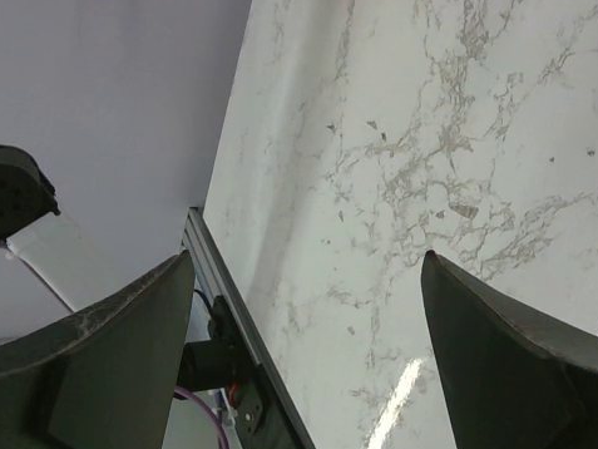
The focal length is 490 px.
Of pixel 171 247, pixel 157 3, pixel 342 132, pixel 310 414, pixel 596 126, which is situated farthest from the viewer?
pixel 171 247

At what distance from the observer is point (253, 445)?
610 mm

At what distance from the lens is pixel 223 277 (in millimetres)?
729

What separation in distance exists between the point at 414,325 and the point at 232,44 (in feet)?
1.741

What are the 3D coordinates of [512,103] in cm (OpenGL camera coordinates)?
(13.3, 7.5, -29.7)

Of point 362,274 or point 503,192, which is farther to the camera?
point 362,274

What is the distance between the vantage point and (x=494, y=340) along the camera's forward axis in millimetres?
91

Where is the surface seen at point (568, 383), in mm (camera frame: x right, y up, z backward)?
(36, -21, -65)

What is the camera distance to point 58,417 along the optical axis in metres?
0.073

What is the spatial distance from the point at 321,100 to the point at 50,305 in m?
0.652

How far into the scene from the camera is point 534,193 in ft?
0.929

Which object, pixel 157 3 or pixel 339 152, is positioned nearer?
pixel 339 152

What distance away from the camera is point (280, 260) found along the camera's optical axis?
0.571 m

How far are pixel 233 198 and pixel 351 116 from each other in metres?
0.293

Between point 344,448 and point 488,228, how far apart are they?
0.259 m

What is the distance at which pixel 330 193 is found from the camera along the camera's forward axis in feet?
1.567

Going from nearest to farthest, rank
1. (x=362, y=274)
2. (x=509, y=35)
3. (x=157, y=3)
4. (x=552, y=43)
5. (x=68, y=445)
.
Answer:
(x=68, y=445) → (x=552, y=43) → (x=509, y=35) → (x=362, y=274) → (x=157, y=3)

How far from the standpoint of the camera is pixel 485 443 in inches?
3.85

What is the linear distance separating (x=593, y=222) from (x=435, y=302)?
0.552 feet

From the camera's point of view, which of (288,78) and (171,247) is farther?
(171,247)

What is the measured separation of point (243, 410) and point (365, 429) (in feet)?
0.796

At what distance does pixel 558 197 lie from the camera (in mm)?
270

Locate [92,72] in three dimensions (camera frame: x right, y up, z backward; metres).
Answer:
(-0.287, 0.212, -0.675)
